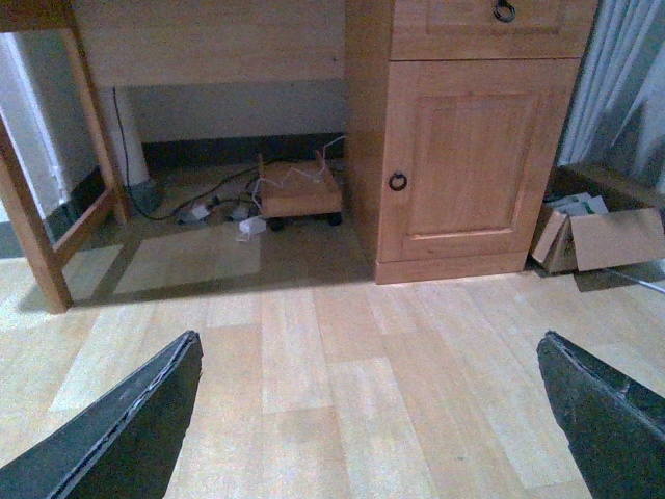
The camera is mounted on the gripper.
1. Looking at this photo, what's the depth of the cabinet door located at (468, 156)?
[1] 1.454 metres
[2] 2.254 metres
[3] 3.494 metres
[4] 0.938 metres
[4] 0.938 metres
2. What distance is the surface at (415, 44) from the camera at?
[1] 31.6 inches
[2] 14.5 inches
[1] 31.6 inches
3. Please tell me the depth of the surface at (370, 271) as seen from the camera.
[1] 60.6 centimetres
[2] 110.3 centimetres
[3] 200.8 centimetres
[2] 110.3 centimetres
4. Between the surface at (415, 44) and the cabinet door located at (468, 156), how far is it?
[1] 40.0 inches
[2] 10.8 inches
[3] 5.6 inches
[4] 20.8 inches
[2] 10.8 inches
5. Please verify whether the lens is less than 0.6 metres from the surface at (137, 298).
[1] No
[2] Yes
[1] No
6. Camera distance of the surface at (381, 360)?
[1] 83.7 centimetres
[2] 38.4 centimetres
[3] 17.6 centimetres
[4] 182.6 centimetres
[1] 83.7 centimetres
